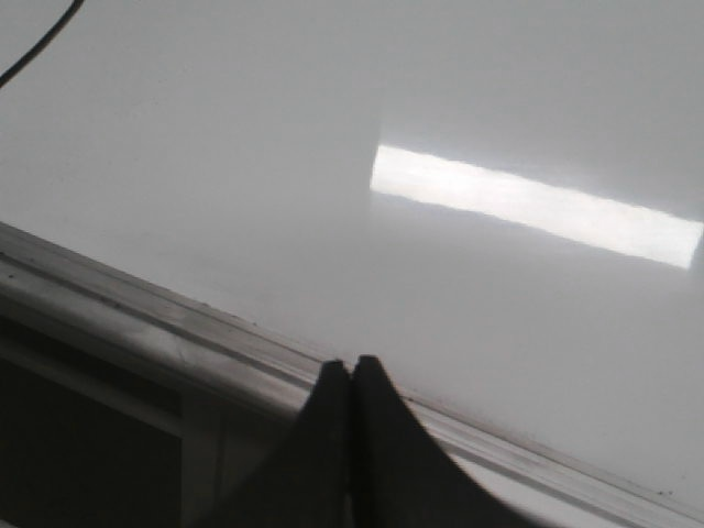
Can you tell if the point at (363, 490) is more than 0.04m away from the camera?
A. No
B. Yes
B.
